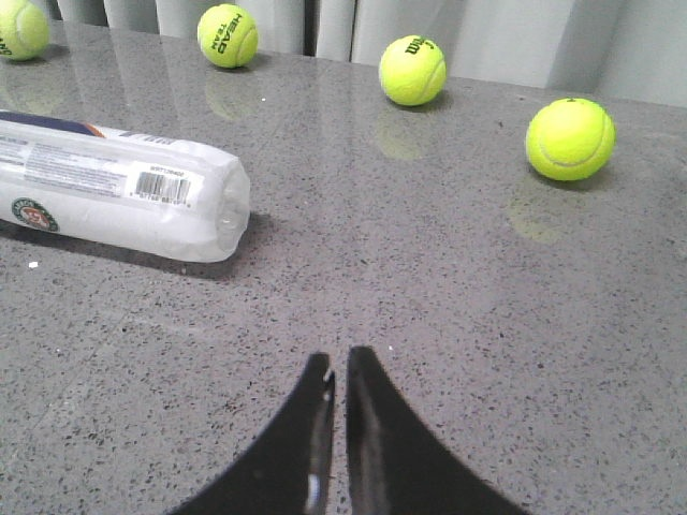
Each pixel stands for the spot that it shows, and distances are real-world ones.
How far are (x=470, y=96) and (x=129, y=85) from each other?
0.376 meters

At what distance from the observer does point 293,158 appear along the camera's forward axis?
0.468m

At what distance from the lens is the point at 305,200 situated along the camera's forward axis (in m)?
0.416

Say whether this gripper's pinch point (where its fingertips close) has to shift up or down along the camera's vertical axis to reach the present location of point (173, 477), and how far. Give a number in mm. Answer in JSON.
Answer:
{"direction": "down", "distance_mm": 73}

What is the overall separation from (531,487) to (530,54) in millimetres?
498

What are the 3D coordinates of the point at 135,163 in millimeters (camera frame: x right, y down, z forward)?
(-128, -50, 320)

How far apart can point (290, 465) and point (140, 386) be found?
23.3cm

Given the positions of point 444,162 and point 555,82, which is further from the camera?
point 555,82

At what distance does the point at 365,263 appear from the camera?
0.357 meters

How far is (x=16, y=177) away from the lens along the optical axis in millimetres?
328

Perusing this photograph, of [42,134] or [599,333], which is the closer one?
[599,333]

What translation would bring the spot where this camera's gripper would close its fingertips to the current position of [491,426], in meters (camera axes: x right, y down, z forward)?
(0.071, 0.058, 0.147)

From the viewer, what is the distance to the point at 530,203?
0.421 m

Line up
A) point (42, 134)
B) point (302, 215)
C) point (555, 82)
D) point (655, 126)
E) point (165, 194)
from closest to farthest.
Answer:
point (165, 194) → point (42, 134) → point (302, 215) → point (655, 126) → point (555, 82)

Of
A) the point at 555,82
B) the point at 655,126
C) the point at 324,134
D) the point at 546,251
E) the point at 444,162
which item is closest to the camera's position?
the point at 546,251

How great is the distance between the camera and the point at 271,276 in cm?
34.5

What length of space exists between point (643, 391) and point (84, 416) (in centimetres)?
29.0

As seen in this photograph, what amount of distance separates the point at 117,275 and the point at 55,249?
0.057m

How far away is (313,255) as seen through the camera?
0.363 metres

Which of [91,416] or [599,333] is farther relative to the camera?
[599,333]

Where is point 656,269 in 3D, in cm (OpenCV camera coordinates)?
(21.1, 1.6, 36.2)

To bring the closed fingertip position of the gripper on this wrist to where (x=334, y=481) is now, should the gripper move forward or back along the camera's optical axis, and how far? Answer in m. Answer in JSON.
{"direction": "back", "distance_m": 0.028}

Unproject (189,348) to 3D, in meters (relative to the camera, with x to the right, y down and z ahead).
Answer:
(-0.089, 0.057, 0.297)

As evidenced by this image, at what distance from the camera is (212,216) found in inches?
12.36

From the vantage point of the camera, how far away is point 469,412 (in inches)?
10.62

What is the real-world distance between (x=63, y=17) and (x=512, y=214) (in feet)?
2.248

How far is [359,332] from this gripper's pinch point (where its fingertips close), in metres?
0.193
